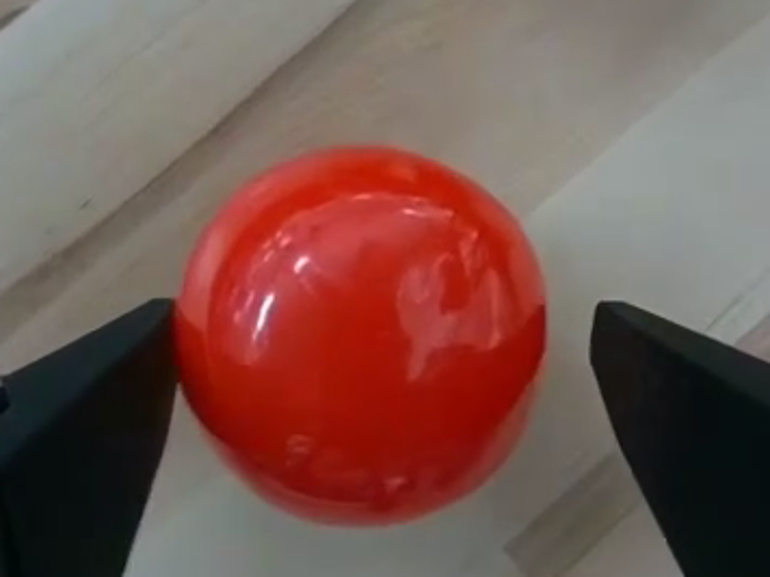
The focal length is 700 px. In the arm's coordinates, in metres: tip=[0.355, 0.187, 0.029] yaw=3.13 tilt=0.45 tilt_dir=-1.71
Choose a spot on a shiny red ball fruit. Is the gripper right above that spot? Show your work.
Shiny red ball fruit: pixel (360, 331)
Where the gripper would land: (390, 329)
Gap right in the image ≈ -0.008 m
Gap up in the image ≈ 0.002 m
Image right, in the arm's axes = (cos(yaw), sin(yaw)) = (cos(3.13), sin(3.13)) = (-1.000, 0.012)
Image up, in the arm's axes = (-sin(yaw), cos(yaw)) = (-0.012, -1.000)
Move = gap right × image right + gap up × image up = -0.008 × (-1.000, 0.012) + 0.002 × (-0.012, -1.000) = (0.008, -0.002) m
Target = tip + move = (0.355, 0.187) + (0.008, -0.002) = (0.363, 0.185) m
Distance to move = √(0.008² + (-0.002)²) = 0.008 m
Lined up (within 0.02 m)? 0.008 < 0.02, so yes
